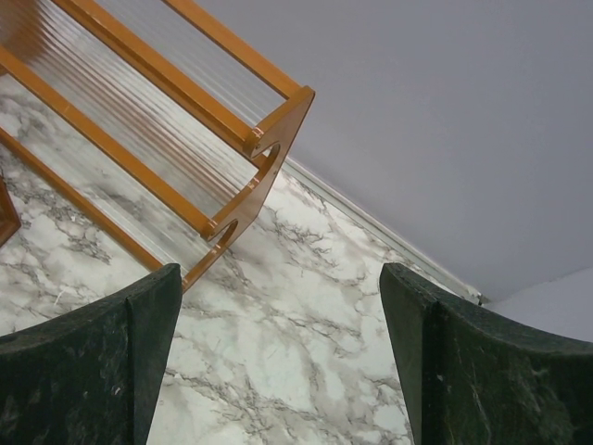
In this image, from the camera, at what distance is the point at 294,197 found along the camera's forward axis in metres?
0.684

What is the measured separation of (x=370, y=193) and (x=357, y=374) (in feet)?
1.051

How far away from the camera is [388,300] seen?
5.43 inches

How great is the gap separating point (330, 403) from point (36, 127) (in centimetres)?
63.6

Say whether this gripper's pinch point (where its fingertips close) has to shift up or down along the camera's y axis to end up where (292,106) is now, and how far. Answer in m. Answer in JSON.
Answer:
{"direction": "up", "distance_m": 0.132}

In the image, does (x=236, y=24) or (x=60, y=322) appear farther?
(x=236, y=24)

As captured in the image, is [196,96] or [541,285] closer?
[196,96]

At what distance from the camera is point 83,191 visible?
0.564 m

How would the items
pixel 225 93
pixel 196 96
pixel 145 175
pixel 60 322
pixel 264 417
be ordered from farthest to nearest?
pixel 264 417
pixel 145 175
pixel 225 93
pixel 196 96
pixel 60 322

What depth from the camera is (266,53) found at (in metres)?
0.587

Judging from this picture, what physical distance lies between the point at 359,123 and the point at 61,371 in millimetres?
575

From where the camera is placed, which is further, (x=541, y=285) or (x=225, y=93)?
(x=541, y=285)

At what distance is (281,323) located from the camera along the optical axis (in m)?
0.572

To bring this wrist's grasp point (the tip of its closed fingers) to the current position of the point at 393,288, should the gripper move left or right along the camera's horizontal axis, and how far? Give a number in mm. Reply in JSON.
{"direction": "right", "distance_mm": 41}

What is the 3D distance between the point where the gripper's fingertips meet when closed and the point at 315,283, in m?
0.479

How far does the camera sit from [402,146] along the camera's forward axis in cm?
58.2

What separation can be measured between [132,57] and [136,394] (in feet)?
1.110

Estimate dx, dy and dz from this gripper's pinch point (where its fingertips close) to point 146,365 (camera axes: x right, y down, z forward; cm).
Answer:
(-4.0, 2.6, -3.7)

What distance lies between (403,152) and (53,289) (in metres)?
0.554

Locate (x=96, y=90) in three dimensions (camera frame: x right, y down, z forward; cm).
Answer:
(-36.2, -24.0, 64.8)

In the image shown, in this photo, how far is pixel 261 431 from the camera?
19.57 inches

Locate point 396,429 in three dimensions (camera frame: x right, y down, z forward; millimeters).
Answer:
(150, 314, 553)

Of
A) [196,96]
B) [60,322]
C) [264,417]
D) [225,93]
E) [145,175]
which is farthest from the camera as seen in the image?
[264,417]

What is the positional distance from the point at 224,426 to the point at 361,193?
45.3 centimetres

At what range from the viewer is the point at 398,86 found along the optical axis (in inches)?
20.29

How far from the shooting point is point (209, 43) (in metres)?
0.393

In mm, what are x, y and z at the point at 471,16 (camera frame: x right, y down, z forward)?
(198, -238, 412)
